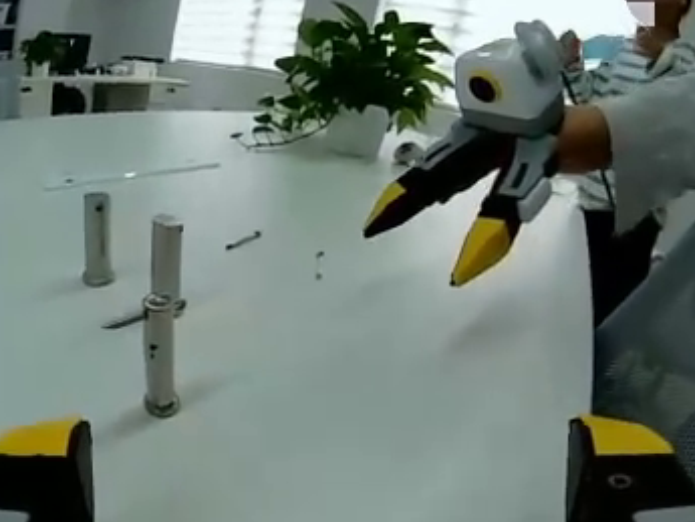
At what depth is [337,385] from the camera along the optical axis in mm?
239

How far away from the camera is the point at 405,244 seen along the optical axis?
1.590ft

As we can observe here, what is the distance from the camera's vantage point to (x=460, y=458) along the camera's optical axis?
20.1 cm

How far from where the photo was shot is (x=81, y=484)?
0.07 metres

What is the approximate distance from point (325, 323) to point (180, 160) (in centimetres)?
46.8

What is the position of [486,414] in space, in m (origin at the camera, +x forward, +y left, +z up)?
(0.238, -0.085, -0.093)

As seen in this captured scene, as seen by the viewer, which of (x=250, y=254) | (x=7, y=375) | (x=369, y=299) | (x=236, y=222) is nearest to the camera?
(x=7, y=375)

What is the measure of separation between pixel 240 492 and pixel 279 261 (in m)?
0.24

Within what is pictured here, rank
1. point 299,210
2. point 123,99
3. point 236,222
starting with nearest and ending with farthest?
point 236,222 → point 299,210 → point 123,99

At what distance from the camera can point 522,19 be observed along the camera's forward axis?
207.9cm

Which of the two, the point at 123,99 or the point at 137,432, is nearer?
the point at 137,432

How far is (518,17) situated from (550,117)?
2.42m

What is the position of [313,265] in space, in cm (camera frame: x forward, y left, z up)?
(38.3, 3.1, -0.4)

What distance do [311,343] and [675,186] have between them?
1.072ft

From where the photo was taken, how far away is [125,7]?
3.98m

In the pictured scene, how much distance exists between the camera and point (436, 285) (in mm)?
397

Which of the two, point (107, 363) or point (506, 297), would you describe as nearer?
point (107, 363)

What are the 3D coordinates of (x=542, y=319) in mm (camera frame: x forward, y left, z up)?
(375, -187, -57)

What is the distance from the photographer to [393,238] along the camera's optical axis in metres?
0.50

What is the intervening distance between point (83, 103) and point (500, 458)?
4.20 meters

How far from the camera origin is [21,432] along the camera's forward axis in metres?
0.08

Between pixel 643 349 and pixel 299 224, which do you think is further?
pixel 299 224

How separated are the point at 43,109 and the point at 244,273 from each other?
278.5 centimetres
